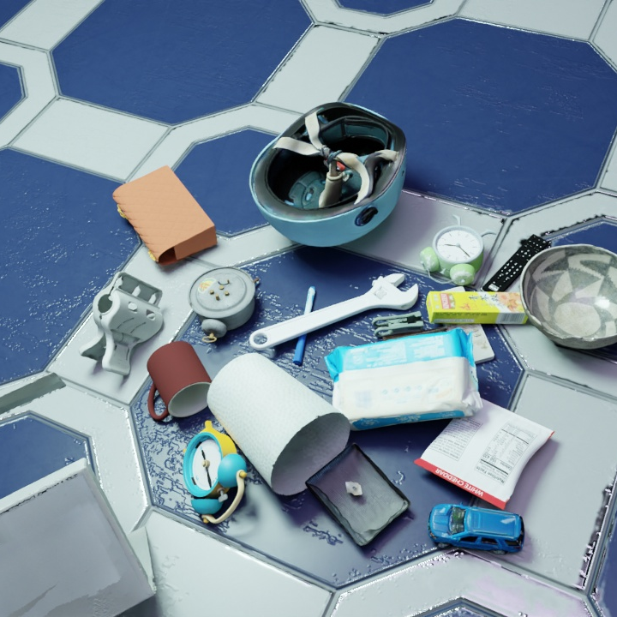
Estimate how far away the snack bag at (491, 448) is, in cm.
103.8
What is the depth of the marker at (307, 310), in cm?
120.2
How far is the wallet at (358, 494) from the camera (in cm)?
102.0
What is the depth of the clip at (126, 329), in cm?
117.0
